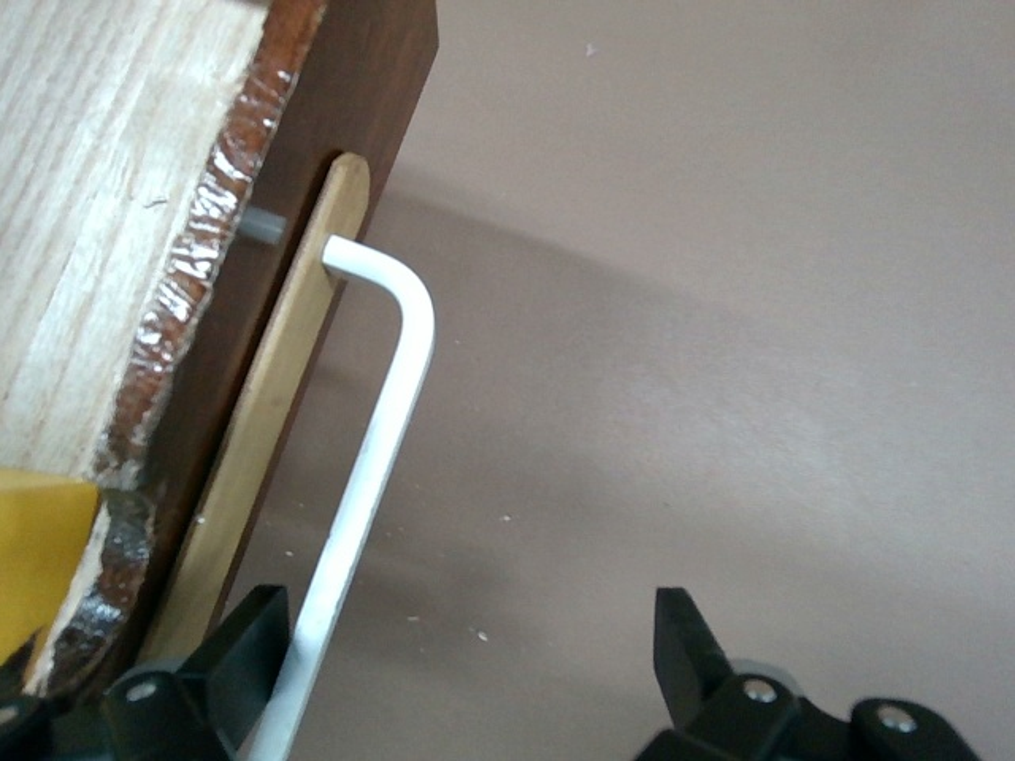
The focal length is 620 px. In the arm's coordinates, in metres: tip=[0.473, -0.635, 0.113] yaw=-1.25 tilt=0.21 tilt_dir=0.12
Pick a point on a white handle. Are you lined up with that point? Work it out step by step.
White handle: at (346, 257)
Going straight down, the gripper lands at: (480, 551)
Gap right in the picture: about -0.030 m
Gap up in the picture: about 0.092 m
Picture right, in the arm's axes = (cos(yaw), sin(yaw)) = (cos(-1.25), sin(-1.25)) = (0.315, -0.949)
Picture up, in the arm's axes = (-sin(yaw), cos(yaw)) = (0.949, 0.315)
Move = gap right * picture right + gap up * picture up = -0.030 * (0.315, -0.949) + 0.092 * (0.949, 0.315) = (0.078, 0.057) m
New position = tip + move = (0.473, -0.635) + (0.078, 0.057) = (0.551, -0.578) m
Length of the move = sqrt(0.078^2 + 0.057^2) = 0.097 m
Lined up (within 0.02 m)? 0.097 >= 0.02, so no
